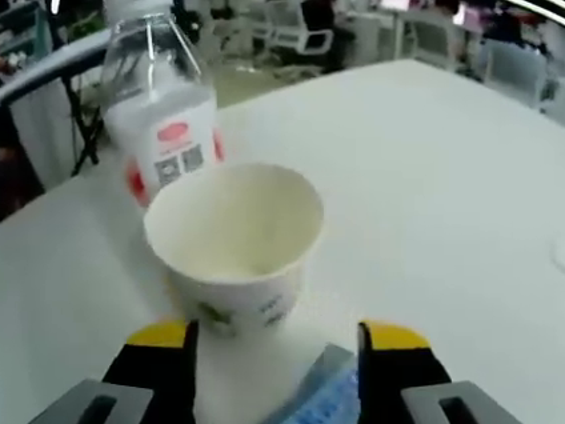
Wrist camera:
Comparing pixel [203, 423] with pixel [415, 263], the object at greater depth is pixel [415, 263].
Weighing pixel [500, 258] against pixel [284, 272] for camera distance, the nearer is pixel [284, 272].
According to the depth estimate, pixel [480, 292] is 16.2 centimetres from the camera.
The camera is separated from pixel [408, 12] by 227.4 centimetres.
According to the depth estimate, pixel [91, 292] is 16.6 centimetres from the camera.
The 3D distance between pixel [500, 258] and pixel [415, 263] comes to 8.6 centimetres.
